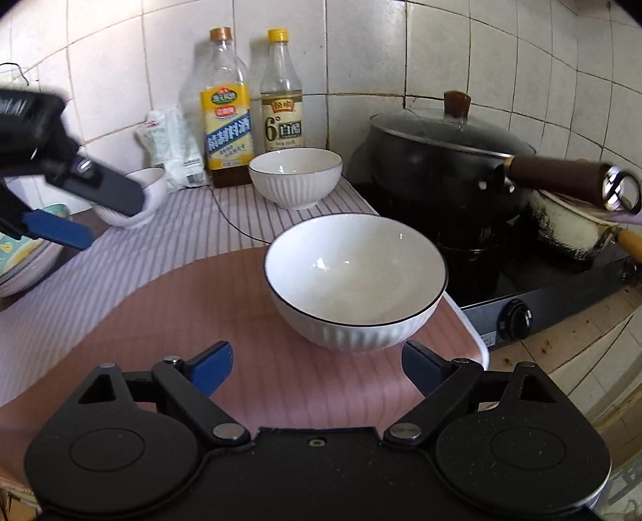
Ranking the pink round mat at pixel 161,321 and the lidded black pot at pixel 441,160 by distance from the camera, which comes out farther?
The lidded black pot
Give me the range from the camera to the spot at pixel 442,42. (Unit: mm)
405 millimeters
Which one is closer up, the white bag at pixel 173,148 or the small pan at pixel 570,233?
The small pan
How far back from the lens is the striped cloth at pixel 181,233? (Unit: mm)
337 millimeters
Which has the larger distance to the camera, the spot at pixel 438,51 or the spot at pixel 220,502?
The spot at pixel 438,51
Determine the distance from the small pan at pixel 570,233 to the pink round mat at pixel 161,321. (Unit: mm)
515 millimeters
